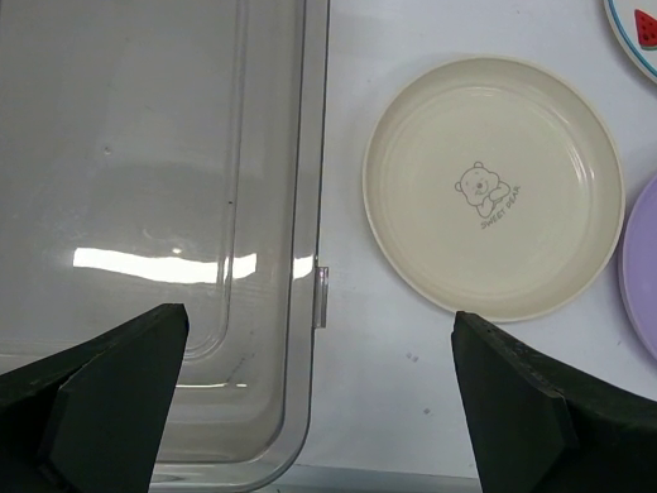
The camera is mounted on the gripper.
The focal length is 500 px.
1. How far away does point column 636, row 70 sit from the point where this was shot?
Roughly 16.0 inches from the viewpoint.
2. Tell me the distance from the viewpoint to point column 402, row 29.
Its depth is about 15.6 inches.
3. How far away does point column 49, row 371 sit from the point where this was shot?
It's 3.6 inches away.
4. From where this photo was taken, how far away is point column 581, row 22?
16.1 inches from the camera.
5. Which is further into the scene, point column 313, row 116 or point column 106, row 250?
Farther: point column 106, row 250
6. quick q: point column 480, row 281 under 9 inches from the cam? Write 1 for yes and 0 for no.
0
